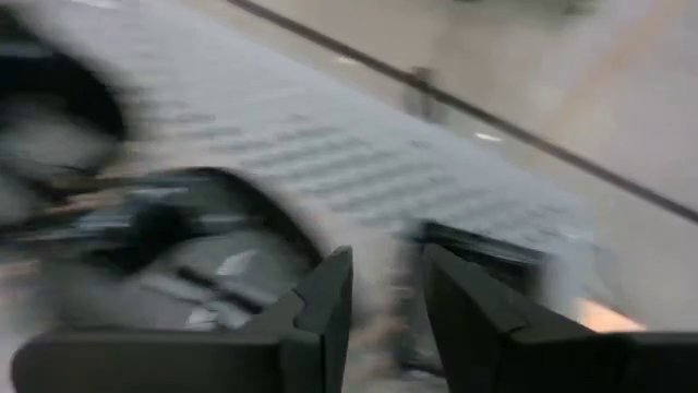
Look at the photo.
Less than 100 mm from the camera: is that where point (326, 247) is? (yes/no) no
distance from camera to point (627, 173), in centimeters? ~154.5 cm
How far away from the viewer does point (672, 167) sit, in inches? ~63.6 in
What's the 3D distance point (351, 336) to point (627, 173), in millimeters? ~1866 mm
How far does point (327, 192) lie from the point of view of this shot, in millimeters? ~173 mm
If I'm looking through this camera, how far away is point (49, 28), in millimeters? ~182 mm
